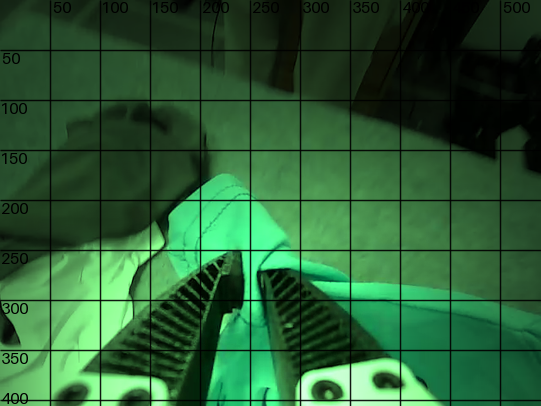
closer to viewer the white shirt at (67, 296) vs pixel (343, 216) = The white shirt at (67, 296).
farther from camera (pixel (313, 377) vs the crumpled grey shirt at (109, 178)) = The crumpled grey shirt at (109, 178).
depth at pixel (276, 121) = 47.2 cm.
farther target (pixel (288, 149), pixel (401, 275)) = Pixel (288, 149).
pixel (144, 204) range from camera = 36.6 cm.
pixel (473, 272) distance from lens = 37.8 cm.
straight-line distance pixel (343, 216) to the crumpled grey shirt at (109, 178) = 23.5 cm.
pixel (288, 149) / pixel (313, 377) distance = 38.9 cm.
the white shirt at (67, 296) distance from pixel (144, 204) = 10.3 cm.
